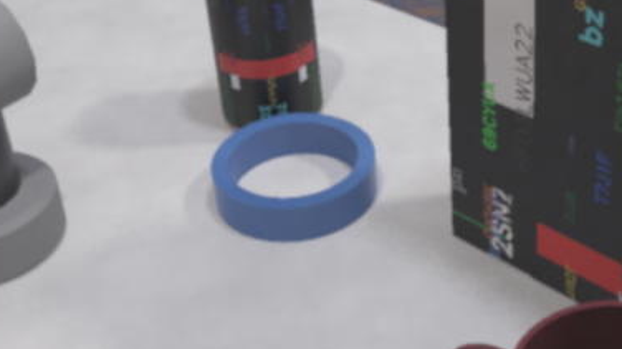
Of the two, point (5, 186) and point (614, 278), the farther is point (5, 186).
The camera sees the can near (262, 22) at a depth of 69 cm.
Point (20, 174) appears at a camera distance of 67 cm.
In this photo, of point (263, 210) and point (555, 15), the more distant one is point (263, 210).
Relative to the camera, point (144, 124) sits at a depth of 76 cm.
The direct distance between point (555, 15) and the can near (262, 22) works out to 23 cm.
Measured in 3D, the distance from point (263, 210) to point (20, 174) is 14 cm.
